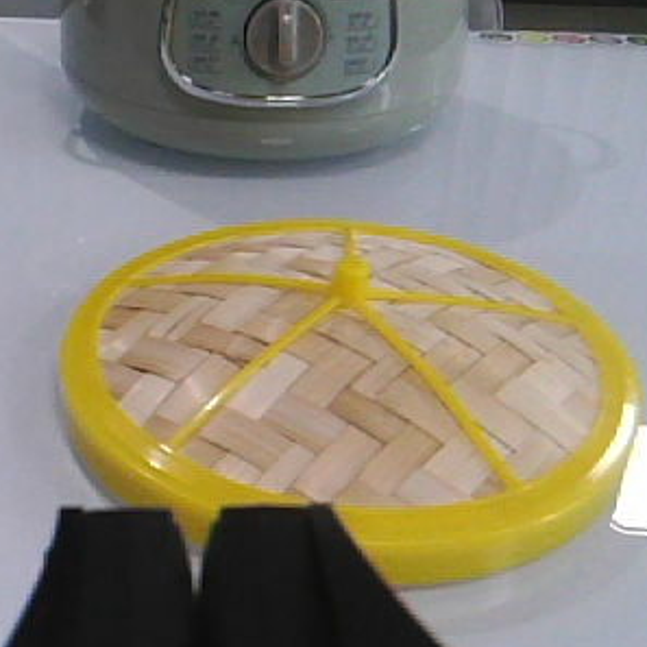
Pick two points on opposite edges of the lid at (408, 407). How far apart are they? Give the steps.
True span ≈ 20.6 cm
Opposite edges: (68, 336), (627, 453)
Apparent span = √((627 − 68)² + (453 − 336)²) = 571 px
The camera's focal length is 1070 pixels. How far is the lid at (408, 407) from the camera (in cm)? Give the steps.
Depth = focal length × true span / apparent span = 1070 × 20.6 / 571 = 38.6 cm
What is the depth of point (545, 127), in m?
0.68
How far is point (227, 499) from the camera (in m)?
0.34
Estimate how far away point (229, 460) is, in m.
0.35
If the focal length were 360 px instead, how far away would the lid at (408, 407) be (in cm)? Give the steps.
Depth = focal length × true span / apparent span = 360 × 20.6 / 571 = 13.0 cm
